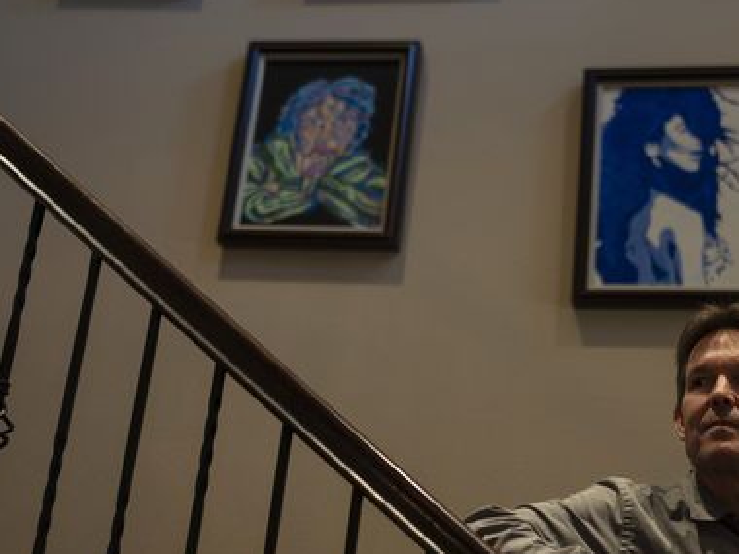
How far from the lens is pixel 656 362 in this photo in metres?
3.26

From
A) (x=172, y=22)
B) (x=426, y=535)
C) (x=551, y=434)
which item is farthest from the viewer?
(x=172, y=22)

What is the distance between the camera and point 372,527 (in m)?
3.30

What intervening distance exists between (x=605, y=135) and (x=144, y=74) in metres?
1.30

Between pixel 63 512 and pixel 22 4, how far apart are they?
59.2 inches

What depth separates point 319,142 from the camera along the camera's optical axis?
3.70 meters

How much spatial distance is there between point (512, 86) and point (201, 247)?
3.00ft

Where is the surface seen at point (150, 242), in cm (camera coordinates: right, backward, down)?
(-56, -369, -9)

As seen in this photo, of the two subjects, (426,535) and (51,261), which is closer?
(426,535)

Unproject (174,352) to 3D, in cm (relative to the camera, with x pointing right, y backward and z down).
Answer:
(-49, -358, 19)

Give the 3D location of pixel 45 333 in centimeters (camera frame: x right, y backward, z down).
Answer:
(-82, -368, 14)

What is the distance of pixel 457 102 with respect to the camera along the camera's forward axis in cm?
367

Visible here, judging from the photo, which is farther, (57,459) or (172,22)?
(172,22)

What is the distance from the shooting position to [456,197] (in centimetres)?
357

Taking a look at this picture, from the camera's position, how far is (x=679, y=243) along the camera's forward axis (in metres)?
3.36

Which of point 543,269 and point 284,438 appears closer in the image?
point 284,438

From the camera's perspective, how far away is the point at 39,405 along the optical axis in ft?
11.8

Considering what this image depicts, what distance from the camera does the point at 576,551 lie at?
1973 mm

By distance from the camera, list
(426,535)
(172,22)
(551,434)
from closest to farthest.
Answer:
(426,535) → (551,434) → (172,22)

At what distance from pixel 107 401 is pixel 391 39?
1210mm

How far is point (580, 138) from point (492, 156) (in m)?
0.23

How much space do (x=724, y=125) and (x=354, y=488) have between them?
1.72 metres

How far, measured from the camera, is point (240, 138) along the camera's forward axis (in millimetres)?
3744
